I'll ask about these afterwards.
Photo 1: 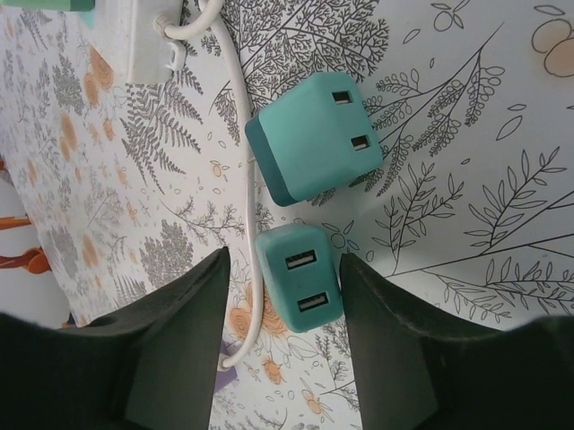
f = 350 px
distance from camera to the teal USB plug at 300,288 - 150mm.
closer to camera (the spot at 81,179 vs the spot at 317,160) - The spot at 317,160.
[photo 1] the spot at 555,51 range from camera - 96mm.
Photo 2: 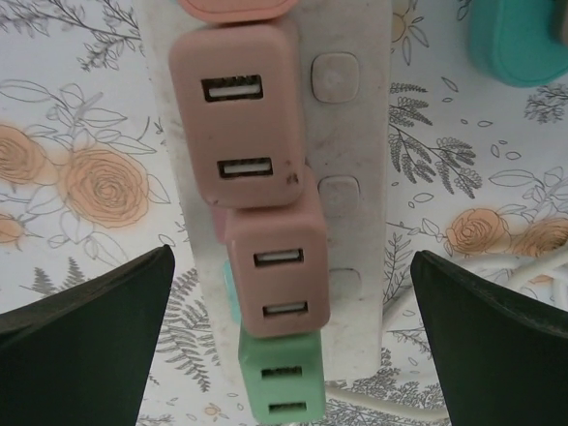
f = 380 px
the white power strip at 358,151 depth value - 133mm.
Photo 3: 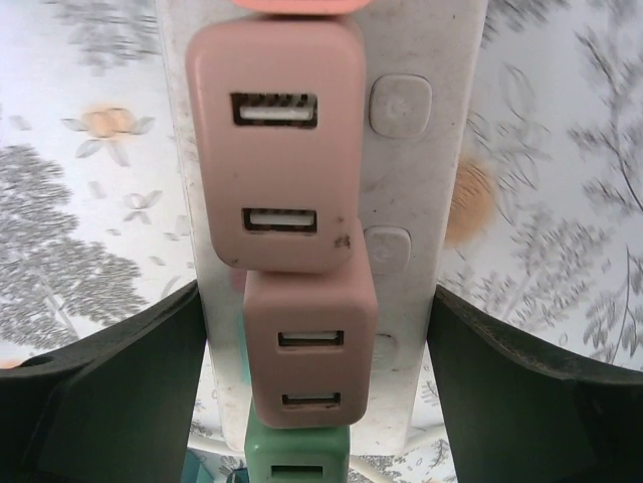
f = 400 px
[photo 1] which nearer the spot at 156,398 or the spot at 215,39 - The spot at 156,398.
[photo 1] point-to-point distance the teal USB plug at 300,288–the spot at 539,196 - 92mm.
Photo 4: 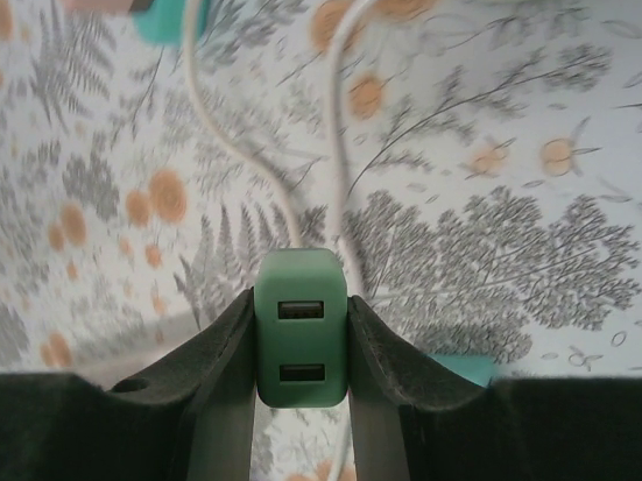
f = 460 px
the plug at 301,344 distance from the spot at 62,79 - 365mm.
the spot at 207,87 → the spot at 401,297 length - 176mm.
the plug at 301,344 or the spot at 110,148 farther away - The spot at 110,148.
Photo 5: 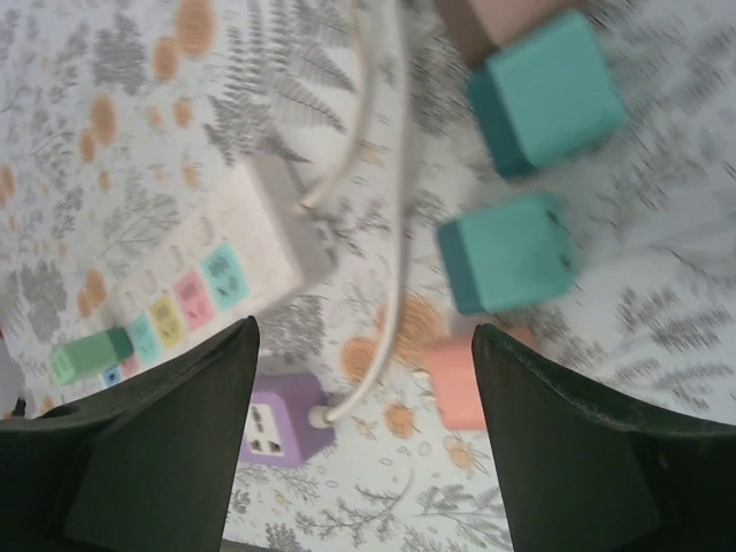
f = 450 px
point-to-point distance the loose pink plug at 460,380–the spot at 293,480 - 189mm.
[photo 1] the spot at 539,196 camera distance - 108mm.
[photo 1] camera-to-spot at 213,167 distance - 223mm.
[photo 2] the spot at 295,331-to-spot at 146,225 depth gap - 71mm.
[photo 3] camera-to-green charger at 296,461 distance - 105mm.
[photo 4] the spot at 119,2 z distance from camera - 234mm.
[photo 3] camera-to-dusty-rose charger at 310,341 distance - 93mm.
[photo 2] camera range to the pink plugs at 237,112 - 82mm.
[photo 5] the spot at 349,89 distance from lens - 230mm.
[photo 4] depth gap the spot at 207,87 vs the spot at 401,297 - 40mm.
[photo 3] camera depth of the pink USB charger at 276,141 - 68mm.
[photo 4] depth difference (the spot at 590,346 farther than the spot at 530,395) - 169mm.
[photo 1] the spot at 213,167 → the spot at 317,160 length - 111mm.
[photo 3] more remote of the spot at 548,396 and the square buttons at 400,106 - The square buttons at 400,106.
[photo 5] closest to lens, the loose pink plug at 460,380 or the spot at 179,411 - The spot at 179,411.
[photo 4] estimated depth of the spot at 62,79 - 374mm.
